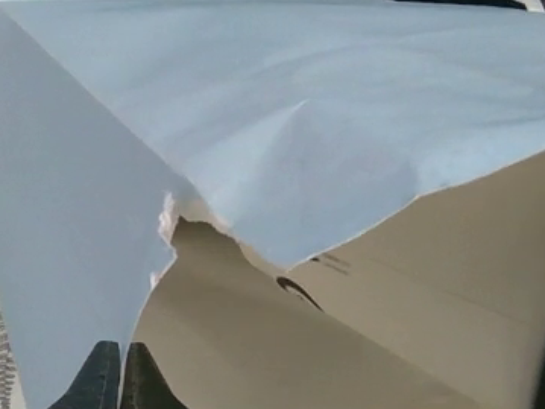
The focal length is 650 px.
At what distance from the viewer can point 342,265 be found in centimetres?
19.3

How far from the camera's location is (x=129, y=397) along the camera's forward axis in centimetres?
10.2

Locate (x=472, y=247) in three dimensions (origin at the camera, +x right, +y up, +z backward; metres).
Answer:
(0.046, -0.011, -0.167)

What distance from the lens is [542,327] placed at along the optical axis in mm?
155

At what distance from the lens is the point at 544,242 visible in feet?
0.521

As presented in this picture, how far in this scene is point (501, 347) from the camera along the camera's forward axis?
16.2cm

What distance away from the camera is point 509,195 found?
0.163 metres

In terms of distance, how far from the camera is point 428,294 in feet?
0.576

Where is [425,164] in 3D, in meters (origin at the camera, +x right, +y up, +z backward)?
(0.028, 0.007, -0.132)

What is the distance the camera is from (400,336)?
18.7cm

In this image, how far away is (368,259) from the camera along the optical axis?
18.7cm

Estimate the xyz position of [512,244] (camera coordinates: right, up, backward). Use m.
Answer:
(0.053, -0.010, -0.162)
